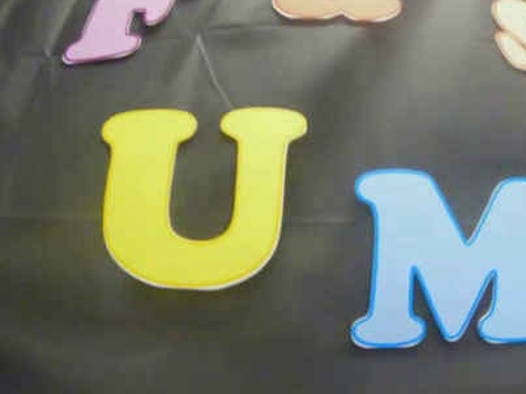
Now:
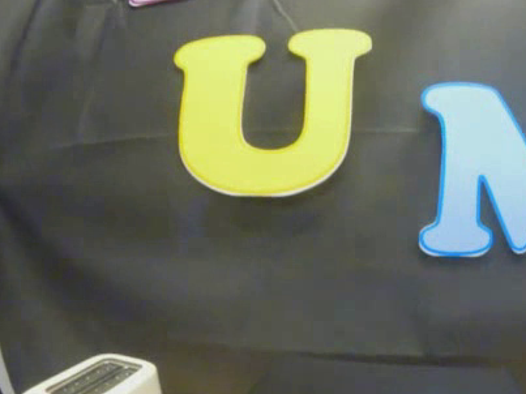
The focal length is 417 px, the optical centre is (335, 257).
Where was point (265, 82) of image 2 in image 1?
[195, 165]
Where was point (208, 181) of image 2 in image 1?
[134, 272]
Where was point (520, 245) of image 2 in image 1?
[452, 334]
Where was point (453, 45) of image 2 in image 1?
[390, 124]
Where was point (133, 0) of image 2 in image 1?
[66, 57]
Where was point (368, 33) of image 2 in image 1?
[304, 113]
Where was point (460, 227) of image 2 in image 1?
[392, 319]
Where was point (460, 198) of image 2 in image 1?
[392, 290]
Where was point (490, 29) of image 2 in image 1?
[427, 110]
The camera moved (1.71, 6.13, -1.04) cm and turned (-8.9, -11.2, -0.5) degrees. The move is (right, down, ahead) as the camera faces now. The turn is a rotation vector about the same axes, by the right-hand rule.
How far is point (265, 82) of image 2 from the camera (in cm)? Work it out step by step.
Match in image 1: (195, 165)
Lens distortion: too large to triangulate
Depth by eye: about 64.4 cm
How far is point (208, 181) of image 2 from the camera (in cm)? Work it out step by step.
Match in image 1: (134, 272)
Lens distortion: too large to triangulate
Depth by eye: about 66.9 cm
